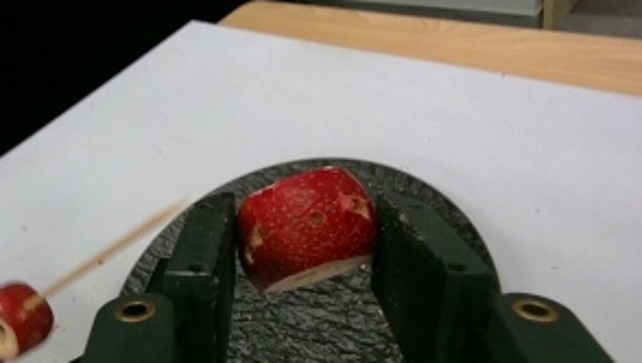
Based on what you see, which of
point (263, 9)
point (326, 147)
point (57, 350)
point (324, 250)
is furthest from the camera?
point (263, 9)

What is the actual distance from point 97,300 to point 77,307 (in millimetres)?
15

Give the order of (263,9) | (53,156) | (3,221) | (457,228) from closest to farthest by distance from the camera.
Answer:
(457,228)
(3,221)
(53,156)
(263,9)

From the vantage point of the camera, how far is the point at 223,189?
0.319 metres

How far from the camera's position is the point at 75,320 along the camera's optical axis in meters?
0.297

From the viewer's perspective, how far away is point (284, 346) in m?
0.242

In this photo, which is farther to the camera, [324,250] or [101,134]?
[101,134]

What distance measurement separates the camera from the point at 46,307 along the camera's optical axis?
17.8 centimetres

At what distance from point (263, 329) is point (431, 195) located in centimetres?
11.8

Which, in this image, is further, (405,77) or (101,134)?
(101,134)

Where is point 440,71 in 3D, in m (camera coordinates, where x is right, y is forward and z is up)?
(0.093, 0.391, 0.087)

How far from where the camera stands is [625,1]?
1.339 metres

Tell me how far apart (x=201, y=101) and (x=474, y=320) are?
1.368 feet

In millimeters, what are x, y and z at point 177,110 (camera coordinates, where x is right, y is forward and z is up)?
(-140, 453, 70)

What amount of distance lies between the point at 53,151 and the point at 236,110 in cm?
20.0

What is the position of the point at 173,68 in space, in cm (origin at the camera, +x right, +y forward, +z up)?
(-16.6, 52.0, 12.7)

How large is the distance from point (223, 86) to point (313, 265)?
0.403 metres

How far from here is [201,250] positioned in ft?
0.249

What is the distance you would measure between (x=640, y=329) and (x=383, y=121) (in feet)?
0.668

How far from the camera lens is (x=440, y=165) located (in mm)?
320

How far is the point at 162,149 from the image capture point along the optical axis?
1.357ft

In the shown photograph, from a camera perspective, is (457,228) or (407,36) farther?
(407,36)

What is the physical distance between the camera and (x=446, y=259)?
7.4 centimetres
